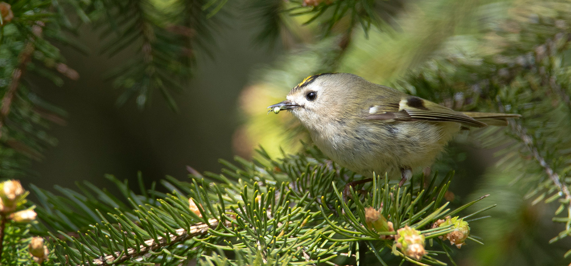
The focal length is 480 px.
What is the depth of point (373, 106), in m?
0.168
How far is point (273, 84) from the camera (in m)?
0.221
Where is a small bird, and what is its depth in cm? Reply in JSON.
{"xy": [376, 124], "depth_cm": 16.2}
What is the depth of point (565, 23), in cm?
16.8
